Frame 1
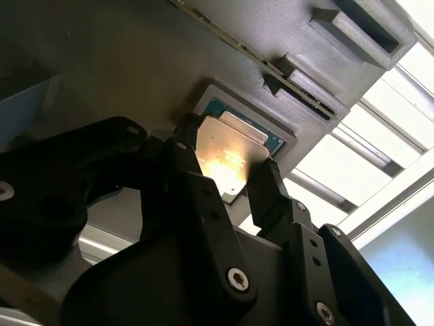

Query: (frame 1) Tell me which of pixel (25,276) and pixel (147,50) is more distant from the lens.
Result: Pixel (147,50).
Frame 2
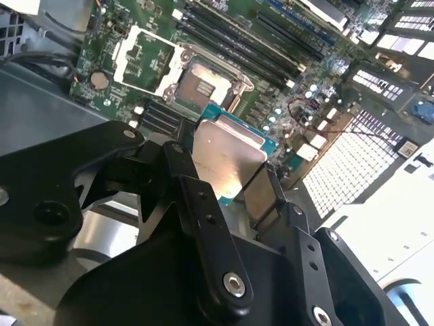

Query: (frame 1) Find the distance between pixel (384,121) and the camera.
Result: 16.1 centimeters.
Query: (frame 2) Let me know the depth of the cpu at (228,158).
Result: 14.1 centimeters.
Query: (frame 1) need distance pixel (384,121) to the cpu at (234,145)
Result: 9.5 centimeters.
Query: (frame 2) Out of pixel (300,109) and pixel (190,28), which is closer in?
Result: Pixel (190,28).
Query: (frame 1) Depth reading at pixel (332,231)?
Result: 11.1 centimeters.
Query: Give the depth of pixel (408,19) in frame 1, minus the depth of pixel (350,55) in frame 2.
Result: -18.2 centimeters.
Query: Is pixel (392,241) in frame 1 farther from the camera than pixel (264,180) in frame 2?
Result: Yes.
